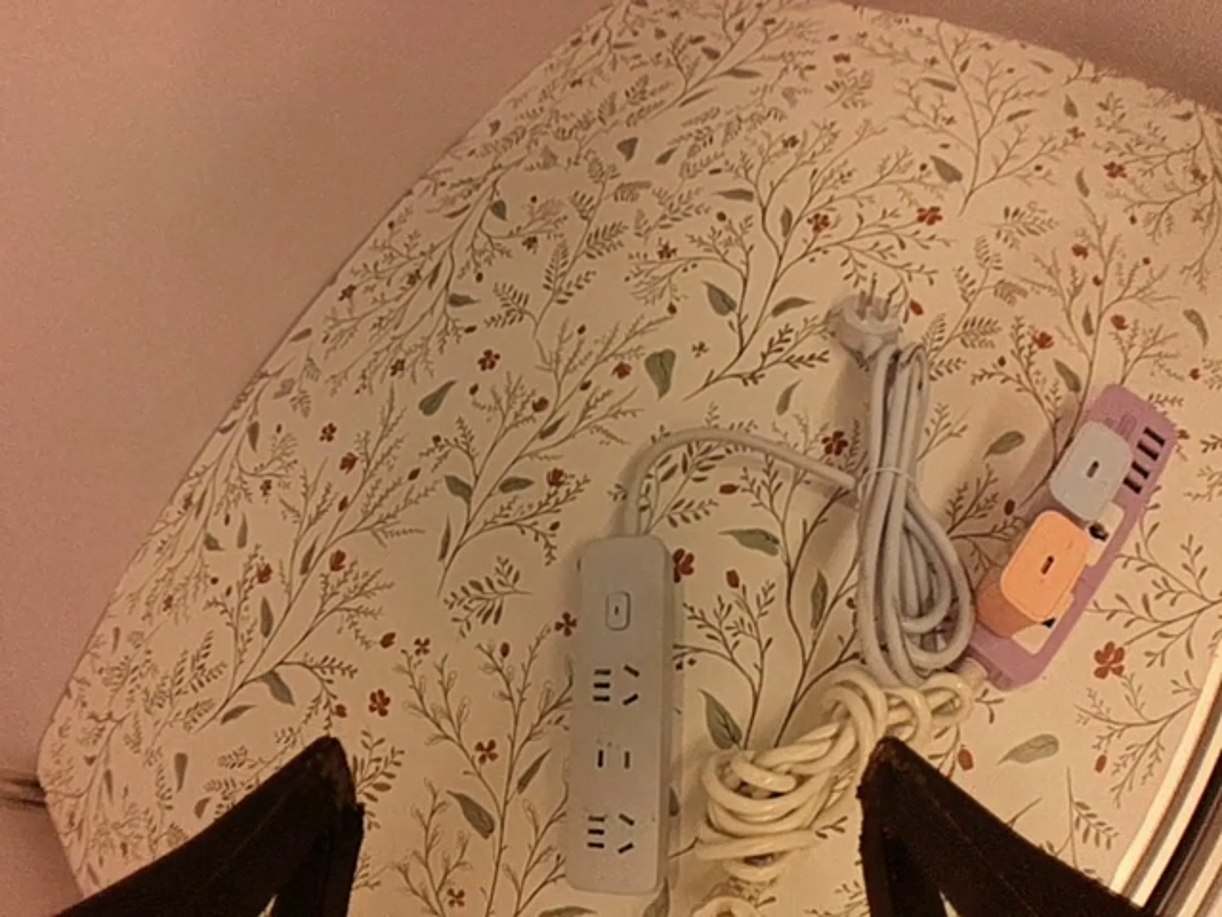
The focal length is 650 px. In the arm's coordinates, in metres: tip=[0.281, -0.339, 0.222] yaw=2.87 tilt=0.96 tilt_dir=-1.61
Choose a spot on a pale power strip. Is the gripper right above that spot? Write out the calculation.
Pale power strip: at (617, 816)
Spot straight below the gripper: (742, 770)
Error right in the picture ≈ -0.059 m
Error up in the picture ≈ -0.020 m
Picture right, in the arm's axes = (cos(yaw), sin(yaw)) = (cos(2.87), sin(2.87)) = (-0.963, 0.268)
Picture up, in the arm's axes = (-sin(yaw), cos(yaw)) = (-0.268, -0.963)
Move = error right × picture right + error up × picture up = -0.059 × (-0.963, 0.268) + (-0.020) × (-0.268, -0.963) = (0.062, 0.003) m
New position = tip + move = (0.281, -0.339) + (0.062, 0.003) = (0.343, -0.336) m
Length of the move = √(0.062² + 0.003²) = 0.062 m
Lined up (within 0.02 m)? 0.062 ≥ 0.02, so no
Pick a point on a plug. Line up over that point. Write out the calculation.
Plug: at (1028, 593)
Spot straight below the gripper: (742, 770)
Error right in the picture ≈ 0.118 m
Error up in the picture ≈ 0.052 m
Picture right, in the arm's axes = (cos(yaw), sin(yaw)) = (cos(2.87), sin(2.87)) = (-0.963, 0.268)
Picture up, in the arm's axes = (-sin(yaw), cos(yaw)) = (-0.268, -0.963)
Move = error right × picture right + error up × picture up = 0.118 × (-0.963, 0.268) + 0.052 × (-0.268, -0.963) = (-0.128, -0.018) m
New position = tip + move = (0.281, -0.339) + (-0.128, -0.018) = (0.153, -0.357) m
Length of the move = √((-0.128)² + (-0.018)²) = 0.129 m
Lined up before moving (within 0.02 m)? 0.129 ≥ 0.02, so no
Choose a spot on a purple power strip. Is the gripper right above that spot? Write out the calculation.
Purple power strip: at (1117, 409)
Spot straight below the gripper: (742, 770)
Error right in the picture ≈ 0.207 m
Error up in the picture ≈ 0.141 m
Picture right, in the arm's axes = (cos(yaw), sin(yaw)) = (cos(2.87), sin(2.87)) = (-0.963, 0.268)
Picture up, in the arm's axes = (-sin(yaw), cos(yaw)) = (-0.268, -0.963)
Move = error right × picture right + error up × picture up = 0.207 × (-0.963, 0.268) + 0.141 × (-0.268, -0.963) = (-0.237, -0.080) m
New position = tip + move = (0.281, -0.339) + (-0.237, -0.080) = (0.044, -0.419) m
Length of the move = √((-0.237)² + (-0.080)²) = 0.250 m
Lined up (within 0.02 m)? 0.250 ≥ 0.02, so no
